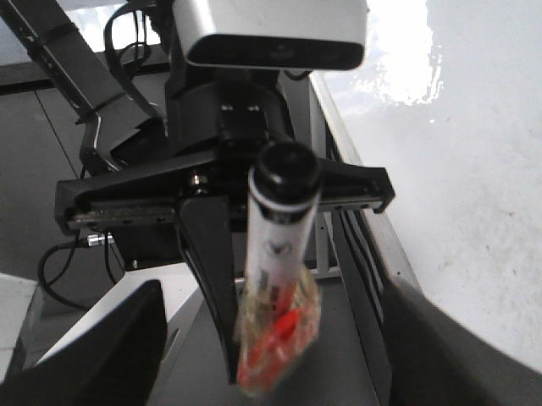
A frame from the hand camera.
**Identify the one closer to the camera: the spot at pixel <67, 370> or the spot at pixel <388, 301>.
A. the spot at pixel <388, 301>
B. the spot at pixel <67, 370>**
B

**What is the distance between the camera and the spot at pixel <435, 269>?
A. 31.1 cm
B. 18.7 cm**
A

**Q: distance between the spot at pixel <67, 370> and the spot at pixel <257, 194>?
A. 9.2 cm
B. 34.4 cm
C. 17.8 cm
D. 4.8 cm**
D

